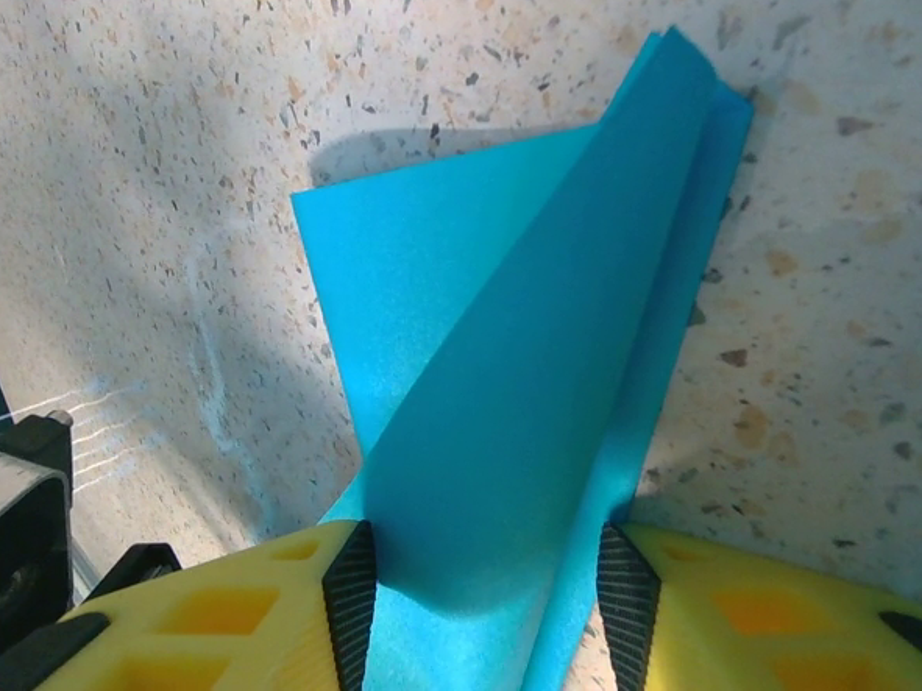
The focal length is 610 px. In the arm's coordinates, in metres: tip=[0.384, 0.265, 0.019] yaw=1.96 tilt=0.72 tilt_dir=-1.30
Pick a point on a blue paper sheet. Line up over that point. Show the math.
Blue paper sheet: pixel (507, 286)
Where the gripper would land: (490, 549)
Offset right in the picture ≈ 0.006 m
Offset up in the picture ≈ 0.044 m
Picture right, in the arm's axes = (cos(yaw), sin(yaw)) = (cos(1.96), sin(1.96)) = (-0.379, 0.925)
Picture up, in the arm's axes = (-sin(yaw), cos(yaw)) = (-0.925, -0.379)
Move = offset right × picture right + offset up × picture up = 0.006 × (-0.379, 0.925) + 0.044 × (-0.925, -0.379) = (-0.043, -0.011) m
Target = tip + move = (0.384, 0.265) + (-0.043, -0.011) = (0.341, 0.254) m
Distance to move = √((-0.043)² + (-0.011)²) = 0.044 m
Already lined up (within 0.02 m)? 0.044 ≥ 0.02, so no
